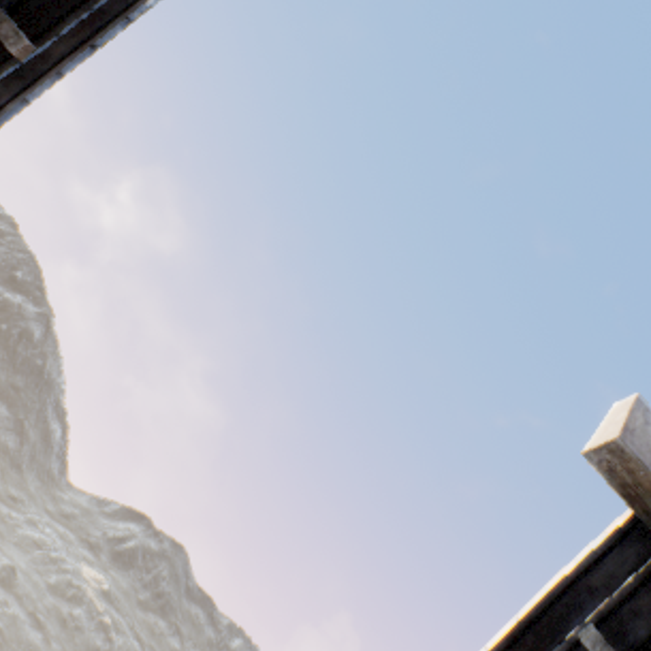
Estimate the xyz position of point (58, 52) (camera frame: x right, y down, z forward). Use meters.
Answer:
(-1.24, -1.30, 3.05)

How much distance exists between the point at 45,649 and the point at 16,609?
440 cm

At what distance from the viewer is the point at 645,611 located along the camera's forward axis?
10.8 feet

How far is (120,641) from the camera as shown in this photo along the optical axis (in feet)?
276

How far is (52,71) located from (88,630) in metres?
82.7

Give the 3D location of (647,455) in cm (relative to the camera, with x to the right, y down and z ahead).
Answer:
(145, 54, 315)

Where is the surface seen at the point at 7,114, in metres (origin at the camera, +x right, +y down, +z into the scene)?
(-1.47, -1.01, 3.10)

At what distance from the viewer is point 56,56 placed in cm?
305

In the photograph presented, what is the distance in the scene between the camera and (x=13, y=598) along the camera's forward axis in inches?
2535

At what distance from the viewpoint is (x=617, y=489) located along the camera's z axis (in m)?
3.28

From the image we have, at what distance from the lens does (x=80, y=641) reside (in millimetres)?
73560

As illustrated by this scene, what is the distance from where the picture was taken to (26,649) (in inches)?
2375

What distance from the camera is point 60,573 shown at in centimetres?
7893

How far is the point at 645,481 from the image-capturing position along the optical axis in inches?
124
